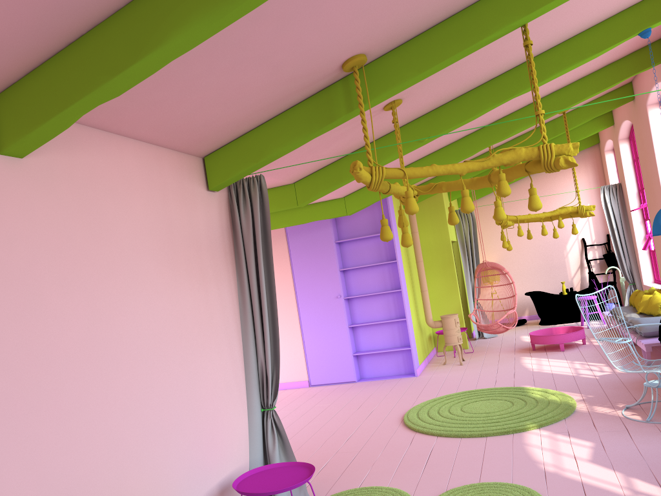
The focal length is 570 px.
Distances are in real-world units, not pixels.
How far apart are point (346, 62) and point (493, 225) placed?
1060 cm

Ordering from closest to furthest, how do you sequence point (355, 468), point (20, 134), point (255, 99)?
point (20, 134)
point (255, 99)
point (355, 468)

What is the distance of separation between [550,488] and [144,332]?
3130 mm

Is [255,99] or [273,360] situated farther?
[273,360]

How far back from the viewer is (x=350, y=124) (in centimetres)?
550

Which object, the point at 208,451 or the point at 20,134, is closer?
the point at 20,134

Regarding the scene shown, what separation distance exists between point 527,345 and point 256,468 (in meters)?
7.34

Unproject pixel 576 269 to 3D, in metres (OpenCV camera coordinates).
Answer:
(5.74, 0.35, 13.38)

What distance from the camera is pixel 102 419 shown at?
3.22 m

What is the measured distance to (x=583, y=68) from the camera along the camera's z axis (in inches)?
280

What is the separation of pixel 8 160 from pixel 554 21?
4.53 metres

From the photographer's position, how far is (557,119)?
9.53 m

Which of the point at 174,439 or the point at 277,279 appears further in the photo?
the point at 277,279

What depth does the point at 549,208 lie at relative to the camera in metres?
13.5

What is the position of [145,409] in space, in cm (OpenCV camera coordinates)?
(-116, 96, 358)

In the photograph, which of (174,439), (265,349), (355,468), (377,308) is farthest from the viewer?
(377,308)

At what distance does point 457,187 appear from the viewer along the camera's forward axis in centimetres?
503

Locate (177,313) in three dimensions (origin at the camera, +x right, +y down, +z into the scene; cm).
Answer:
(-109, 42, 407)

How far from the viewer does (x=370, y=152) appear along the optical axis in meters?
4.14

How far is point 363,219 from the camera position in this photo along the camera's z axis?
9568mm

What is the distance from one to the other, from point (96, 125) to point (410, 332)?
6.60 meters

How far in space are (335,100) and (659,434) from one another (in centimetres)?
397

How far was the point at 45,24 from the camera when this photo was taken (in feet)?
8.20
